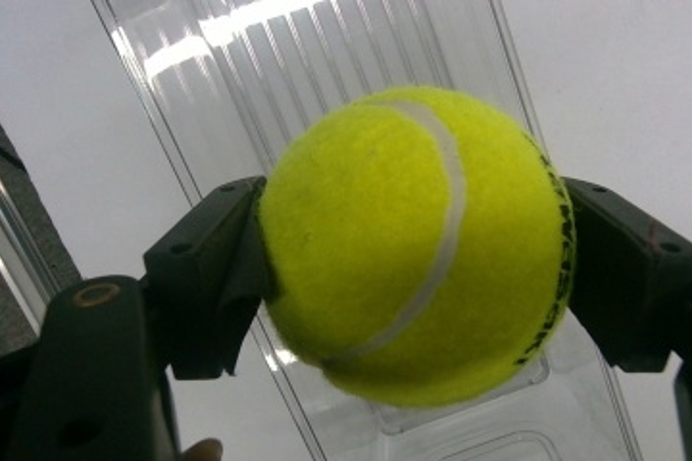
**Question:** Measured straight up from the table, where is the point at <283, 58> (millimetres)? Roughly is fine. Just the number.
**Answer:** 0

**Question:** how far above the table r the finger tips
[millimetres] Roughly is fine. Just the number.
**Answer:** 86

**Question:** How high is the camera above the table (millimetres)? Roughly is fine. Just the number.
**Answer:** 192

